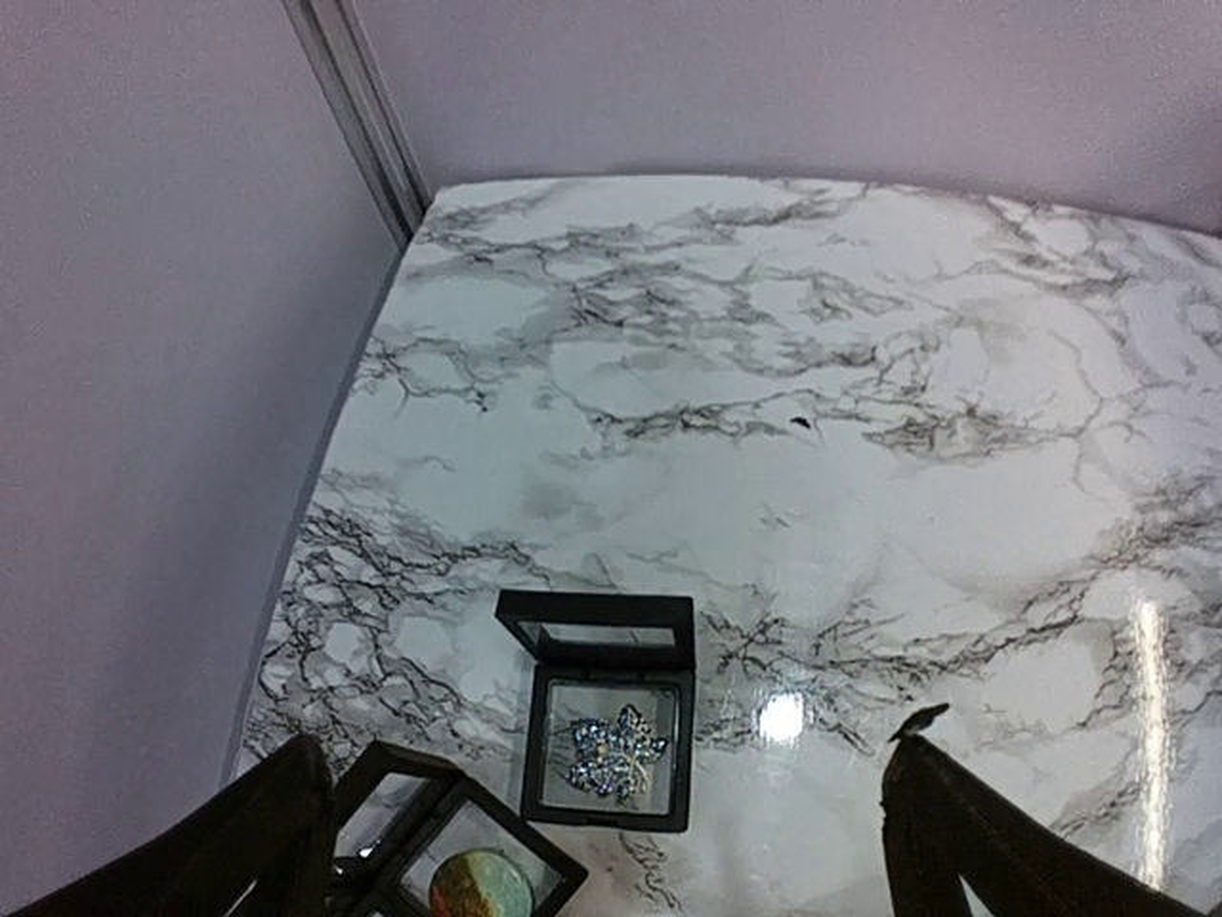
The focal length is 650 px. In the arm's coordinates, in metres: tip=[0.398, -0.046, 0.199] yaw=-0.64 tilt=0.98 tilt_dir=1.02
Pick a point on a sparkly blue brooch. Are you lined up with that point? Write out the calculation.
Sparkly blue brooch: pixel (617, 753)
Where the gripper would land if lowered vertically: (660, 794)
Gap right in the picture ≈ -0.018 m
Gap up in the picture ≈ 0.018 m
Picture right, in the arm's axes = (cos(yaw), sin(yaw)) = (cos(-0.64), sin(-0.64)) = (0.802, -0.597)
Picture up, in the arm's axes = (-sin(yaw), cos(yaw)) = (0.597, 0.802)
Move = gap right × picture right + gap up × picture up = -0.018 × (0.802, -0.597) + 0.018 × (0.597, 0.802) = (-0.004, 0.025) m
Target = tip + move = (0.398, -0.046) + (-0.004, 0.025) = (0.394, -0.021) m
Length of the move = √((-0.004)² + 0.025²) = 0.025 m
Lined up (within 0.02 m)? 0.025 ≥ 0.02, so no
